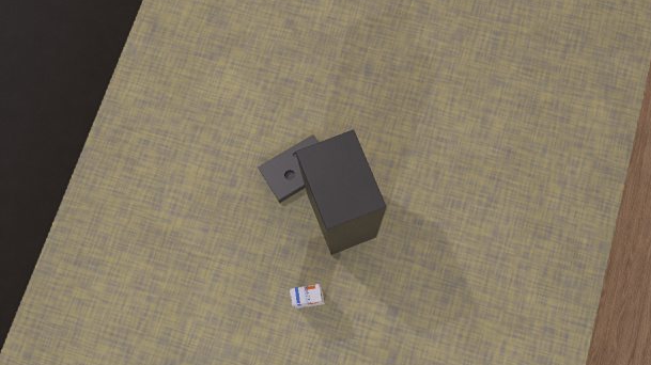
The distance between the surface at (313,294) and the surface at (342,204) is 14 cm.
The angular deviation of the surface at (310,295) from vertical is 90 deg.
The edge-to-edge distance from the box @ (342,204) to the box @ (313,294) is 5 cm.
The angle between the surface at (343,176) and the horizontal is 0 deg.
